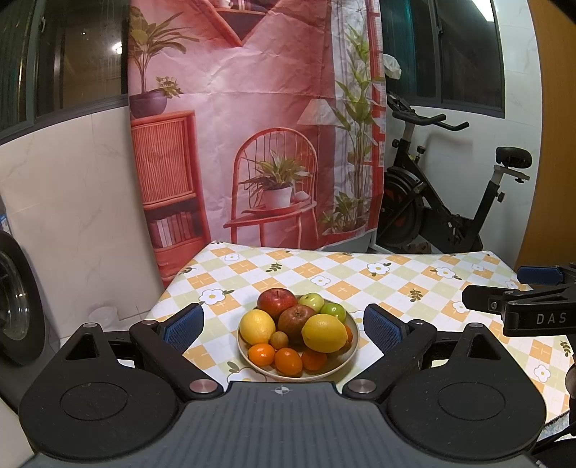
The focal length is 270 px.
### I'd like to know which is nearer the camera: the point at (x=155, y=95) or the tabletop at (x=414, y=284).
the tabletop at (x=414, y=284)

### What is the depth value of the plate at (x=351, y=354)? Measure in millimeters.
363mm

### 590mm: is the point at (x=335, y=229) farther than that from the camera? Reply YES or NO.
YES

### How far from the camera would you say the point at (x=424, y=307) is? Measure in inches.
18.9in

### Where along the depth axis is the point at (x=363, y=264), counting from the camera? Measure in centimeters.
65.0cm

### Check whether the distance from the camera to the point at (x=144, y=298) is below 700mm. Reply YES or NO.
NO

